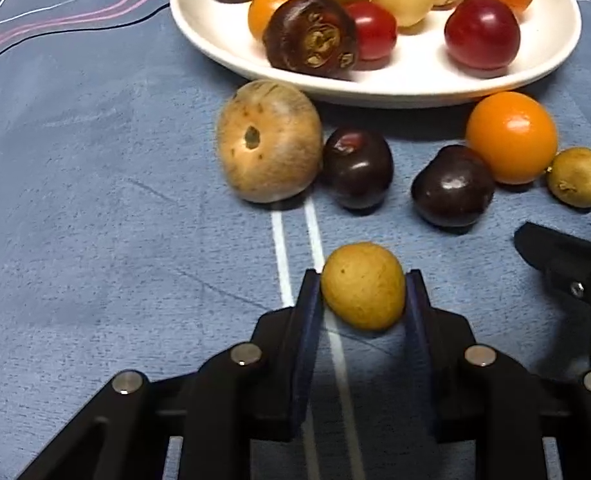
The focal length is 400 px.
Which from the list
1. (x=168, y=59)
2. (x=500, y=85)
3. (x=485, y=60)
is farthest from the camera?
(x=168, y=59)

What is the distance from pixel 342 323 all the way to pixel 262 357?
0.176ft

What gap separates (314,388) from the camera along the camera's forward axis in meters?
0.124

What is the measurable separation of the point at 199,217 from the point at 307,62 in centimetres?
7.9

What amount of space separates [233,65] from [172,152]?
5.0 centimetres

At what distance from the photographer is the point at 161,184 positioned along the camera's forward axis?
6.54 inches

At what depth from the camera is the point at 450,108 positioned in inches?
6.77

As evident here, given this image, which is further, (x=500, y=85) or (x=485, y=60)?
(x=485, y=60)

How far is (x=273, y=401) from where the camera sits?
77 millimetres

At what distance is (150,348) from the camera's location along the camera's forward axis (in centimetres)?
13.4

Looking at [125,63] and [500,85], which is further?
[125,63]

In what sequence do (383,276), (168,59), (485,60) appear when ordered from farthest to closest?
(168,59) > (485,60) > (383,276)

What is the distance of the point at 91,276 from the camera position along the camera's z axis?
149 mm

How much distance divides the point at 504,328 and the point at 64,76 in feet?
0.913

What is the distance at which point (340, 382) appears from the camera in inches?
4.89

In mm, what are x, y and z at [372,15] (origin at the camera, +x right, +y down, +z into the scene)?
(34, -106, 163)

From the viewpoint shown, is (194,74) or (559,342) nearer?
(559,342)

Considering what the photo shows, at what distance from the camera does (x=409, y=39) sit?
0.191 meters

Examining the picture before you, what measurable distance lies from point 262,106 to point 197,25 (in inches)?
3.87

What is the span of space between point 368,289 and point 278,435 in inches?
2.00

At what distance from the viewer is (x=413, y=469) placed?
0.106m

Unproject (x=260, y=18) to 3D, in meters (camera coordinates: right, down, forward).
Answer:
(-0.020, -0.104, 0.168)

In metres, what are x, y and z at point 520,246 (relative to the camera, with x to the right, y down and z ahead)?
(0.085, 0.005, 0.133)
